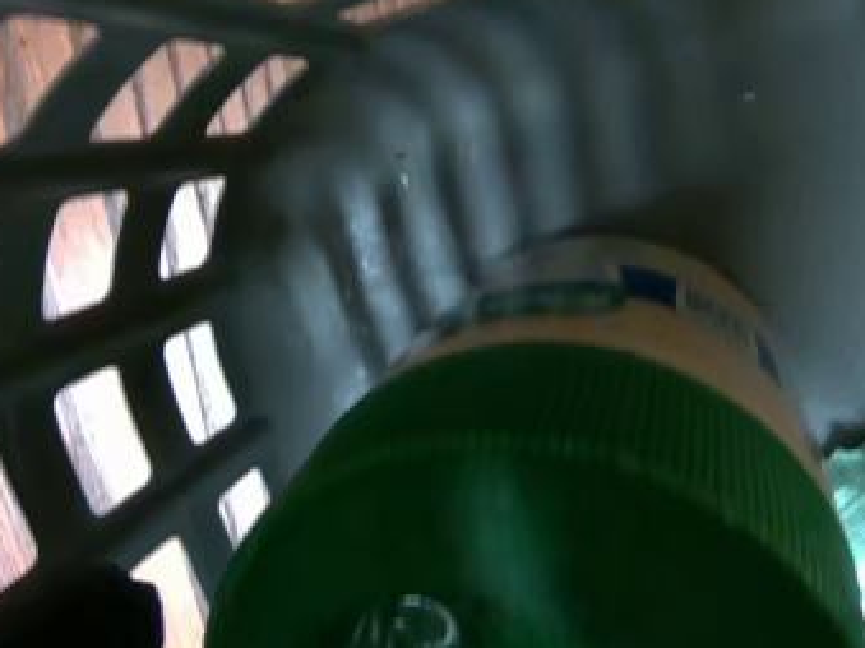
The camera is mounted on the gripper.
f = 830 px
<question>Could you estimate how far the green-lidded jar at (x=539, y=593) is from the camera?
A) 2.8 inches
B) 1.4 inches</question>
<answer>A</answer>
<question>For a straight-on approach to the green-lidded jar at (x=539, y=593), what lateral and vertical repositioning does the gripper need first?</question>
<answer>0.1 inches right, then 0.7 inches up</answer>
